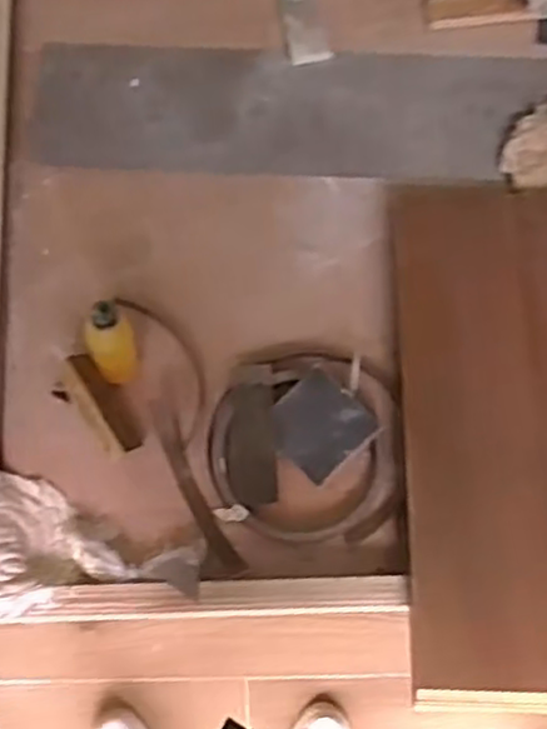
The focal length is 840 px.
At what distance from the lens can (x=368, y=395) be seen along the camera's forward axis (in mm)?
1094

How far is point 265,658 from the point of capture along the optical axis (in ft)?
4.37

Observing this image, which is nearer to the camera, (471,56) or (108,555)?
(108,555)

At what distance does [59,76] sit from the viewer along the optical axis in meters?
1.21

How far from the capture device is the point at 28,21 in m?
1.23

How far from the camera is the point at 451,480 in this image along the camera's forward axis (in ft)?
3.20

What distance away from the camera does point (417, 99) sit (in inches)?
47.51

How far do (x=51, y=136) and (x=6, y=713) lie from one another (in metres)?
0.88

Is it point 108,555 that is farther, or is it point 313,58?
point 313,58

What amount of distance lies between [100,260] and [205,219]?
0.15 meters

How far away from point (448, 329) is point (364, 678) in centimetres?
62.2

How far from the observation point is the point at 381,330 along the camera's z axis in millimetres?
1098

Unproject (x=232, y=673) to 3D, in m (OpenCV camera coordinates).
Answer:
(-0.066, 0.501, 1.320)

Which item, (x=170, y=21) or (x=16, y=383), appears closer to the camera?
(x=16, y=383)

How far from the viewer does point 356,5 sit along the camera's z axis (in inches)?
48.56

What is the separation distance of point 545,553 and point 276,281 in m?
0.47

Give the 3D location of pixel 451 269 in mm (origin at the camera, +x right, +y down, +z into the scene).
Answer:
(211, -112, 1031)

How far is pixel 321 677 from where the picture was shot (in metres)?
1.31

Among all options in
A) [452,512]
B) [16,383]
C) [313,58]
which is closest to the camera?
[452,512]

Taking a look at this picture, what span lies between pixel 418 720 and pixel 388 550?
44.2 cm

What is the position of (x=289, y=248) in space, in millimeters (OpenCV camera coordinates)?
(20, -151, 1119)

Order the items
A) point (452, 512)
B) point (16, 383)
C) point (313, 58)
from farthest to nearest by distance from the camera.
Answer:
point (313, 58) > point (16, 383) > point (452, 512)

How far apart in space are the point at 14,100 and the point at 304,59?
16.35 inches
